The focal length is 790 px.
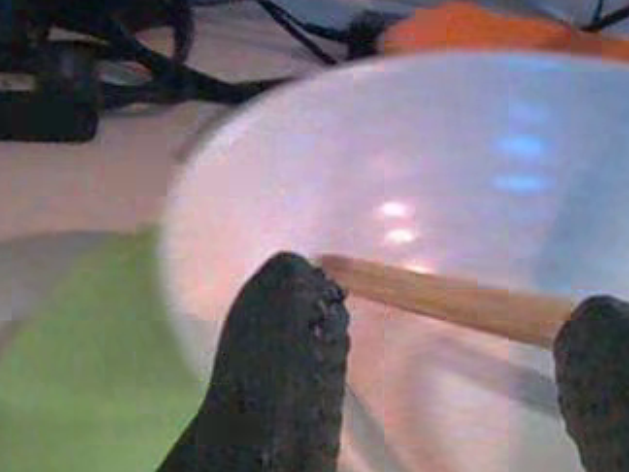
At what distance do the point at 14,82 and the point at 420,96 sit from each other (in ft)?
0.748

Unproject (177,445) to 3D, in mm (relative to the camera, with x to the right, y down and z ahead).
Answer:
(-12, 18, 68)

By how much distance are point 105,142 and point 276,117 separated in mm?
219

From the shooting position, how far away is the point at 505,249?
0.190 m

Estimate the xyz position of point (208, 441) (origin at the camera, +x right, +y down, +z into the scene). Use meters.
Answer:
(-0.009, 0.018, 0.068)

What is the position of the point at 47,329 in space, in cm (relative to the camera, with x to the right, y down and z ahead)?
(-7.3, 2.6, 22.1)

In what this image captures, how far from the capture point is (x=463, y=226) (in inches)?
7.47

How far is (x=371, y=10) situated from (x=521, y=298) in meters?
0.427

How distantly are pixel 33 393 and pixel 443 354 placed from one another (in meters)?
0.101

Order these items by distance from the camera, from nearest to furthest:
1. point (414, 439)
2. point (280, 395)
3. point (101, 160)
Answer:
point (280, 395), point (414, 439), point (101, 160)

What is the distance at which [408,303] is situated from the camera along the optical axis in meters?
0.149

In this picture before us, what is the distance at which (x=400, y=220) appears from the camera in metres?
0.185

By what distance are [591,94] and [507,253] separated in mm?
44

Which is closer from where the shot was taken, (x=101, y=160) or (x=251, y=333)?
(x=251, y=333)

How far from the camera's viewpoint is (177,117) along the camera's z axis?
0.403m

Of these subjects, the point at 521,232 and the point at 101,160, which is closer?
the point at 521,232

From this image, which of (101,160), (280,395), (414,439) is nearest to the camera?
(280,395)

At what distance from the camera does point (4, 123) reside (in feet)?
1.168

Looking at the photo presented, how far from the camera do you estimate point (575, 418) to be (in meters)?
0.093

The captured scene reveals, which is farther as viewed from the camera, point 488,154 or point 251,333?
point 488,154

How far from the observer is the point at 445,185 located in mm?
191

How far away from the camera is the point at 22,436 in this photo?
182 mm

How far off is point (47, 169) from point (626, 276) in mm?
250
